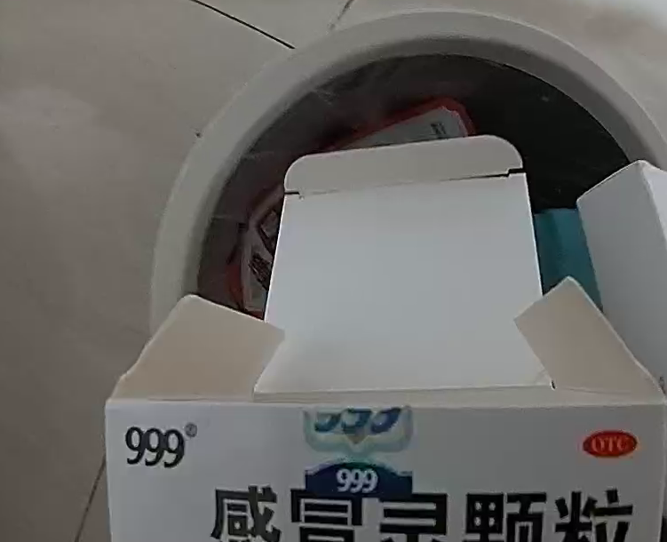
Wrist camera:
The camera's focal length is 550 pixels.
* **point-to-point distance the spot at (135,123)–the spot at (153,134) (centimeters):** 2.0
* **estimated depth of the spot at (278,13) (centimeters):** 45.1
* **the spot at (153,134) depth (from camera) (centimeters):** 44.9
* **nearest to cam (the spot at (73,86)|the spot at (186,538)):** spot at (186,538)
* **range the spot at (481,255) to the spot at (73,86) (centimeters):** 42.5
